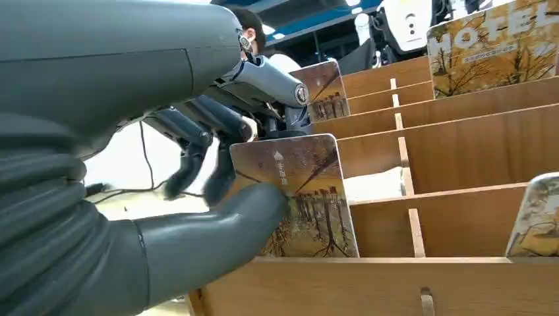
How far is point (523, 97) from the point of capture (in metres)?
0.157

